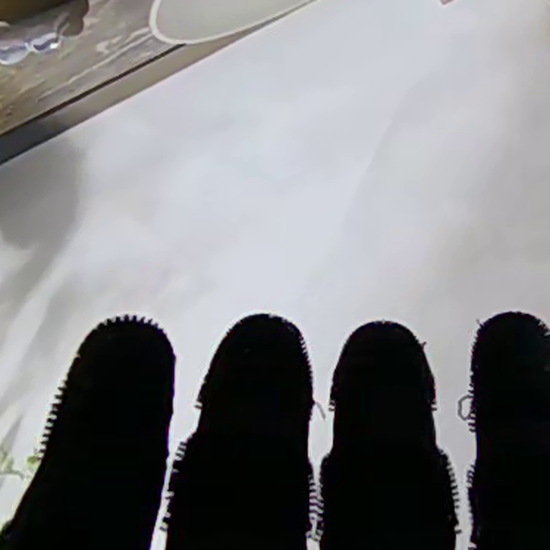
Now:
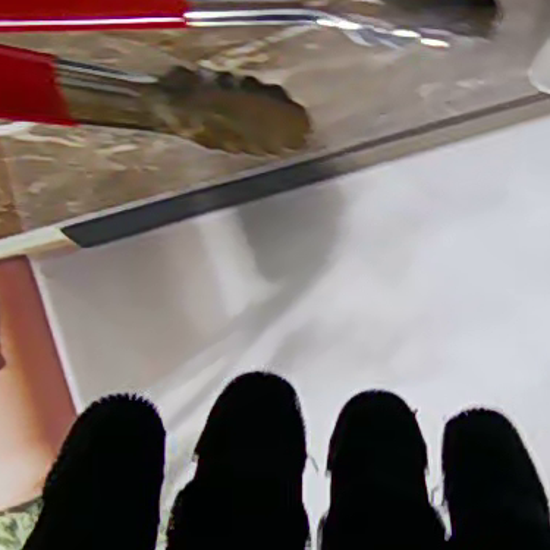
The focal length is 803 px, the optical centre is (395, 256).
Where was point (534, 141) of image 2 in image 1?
[255, 51]
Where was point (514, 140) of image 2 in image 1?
[235, 54]
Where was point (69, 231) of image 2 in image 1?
out of view
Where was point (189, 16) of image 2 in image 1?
out of view
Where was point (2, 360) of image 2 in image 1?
out of view
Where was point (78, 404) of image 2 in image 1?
out of view
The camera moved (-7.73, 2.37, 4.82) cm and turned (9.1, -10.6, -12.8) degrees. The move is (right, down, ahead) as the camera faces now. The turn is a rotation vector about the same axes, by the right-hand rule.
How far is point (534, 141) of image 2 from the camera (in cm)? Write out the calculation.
Match in image 1: (255, 51)
Lens distortion: small
With the camera's turn undone = (255, 51) rotated by (-9.1, 10.6, 12.8) degrees = (439, 175)
Parallax in x = 439 − 534 = -95 px
Pixels from centre = 439 − 395 = 44 px
Depth = (focal length × move right − pixels from centre × move ahead) / parallax = (803 × (-7.73) − 44 × 4.82) / (-95) = (-6207.19 − 212.08) / (-95) = -6419.27 / (-95) = 67.6 cm
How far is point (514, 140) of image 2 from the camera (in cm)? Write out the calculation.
Match in image 1: (235, 54)
Lens distortion: small
With the camera's turn undone = (235, 54) rotated by (-9.1, 10.6, 12.8) degrees = (420, 174)
Parallax in x = 420 − 514 = -94 px
Pixels from centre = 420 − 395 = 25 px
Depth = (focal length × move right − pixels from centre × move ahead) / parallax = (803 × (-7.73) − 25 × 4.82) / (-94) = (-6207.19 − 120.5) / (-94) = -6327.69 / (-94) = 67.3 cm
